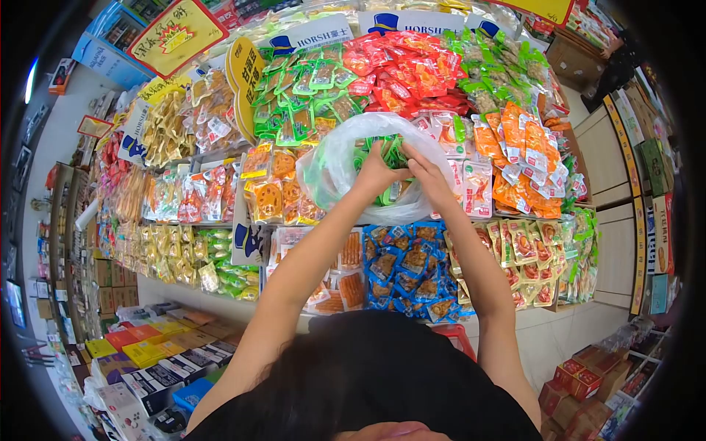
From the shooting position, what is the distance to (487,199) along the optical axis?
1.423 ft

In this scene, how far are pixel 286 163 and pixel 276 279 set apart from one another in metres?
0.299

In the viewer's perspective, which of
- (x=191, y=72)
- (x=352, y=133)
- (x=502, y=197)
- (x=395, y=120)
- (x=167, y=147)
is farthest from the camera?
(x=167, y=147)

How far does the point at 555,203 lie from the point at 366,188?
0.505 m

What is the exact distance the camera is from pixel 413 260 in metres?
0.508

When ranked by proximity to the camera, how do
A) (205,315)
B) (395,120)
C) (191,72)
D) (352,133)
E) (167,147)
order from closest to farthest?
(395,120) → (352,133) → (191,72) → (167,147) → (205,315)

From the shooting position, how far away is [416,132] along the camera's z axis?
1.084 feet

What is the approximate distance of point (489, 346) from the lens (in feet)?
0.792

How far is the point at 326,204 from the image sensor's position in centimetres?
44.8

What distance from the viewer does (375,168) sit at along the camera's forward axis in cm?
37.2

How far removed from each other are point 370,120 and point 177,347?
1533 mm

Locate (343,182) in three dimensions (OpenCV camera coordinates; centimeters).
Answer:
(-0.1, -8.3, 41.9)

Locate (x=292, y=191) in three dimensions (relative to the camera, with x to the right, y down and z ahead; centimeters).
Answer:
(-11.9, -7.9, 50.9)

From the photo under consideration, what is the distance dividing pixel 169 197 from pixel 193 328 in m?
1.230

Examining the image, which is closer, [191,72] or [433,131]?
[433,131]

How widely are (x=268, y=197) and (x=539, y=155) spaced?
2.135 ft

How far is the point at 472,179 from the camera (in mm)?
446

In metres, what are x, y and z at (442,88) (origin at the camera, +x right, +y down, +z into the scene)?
(0.228, -0.316, 0.413)

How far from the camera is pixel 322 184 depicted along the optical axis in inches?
17.54

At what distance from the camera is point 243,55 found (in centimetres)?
42.2

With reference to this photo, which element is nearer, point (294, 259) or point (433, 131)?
point (294, 259)

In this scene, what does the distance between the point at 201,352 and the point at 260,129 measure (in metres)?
1.248

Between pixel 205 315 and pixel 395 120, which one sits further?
pixel 205 315
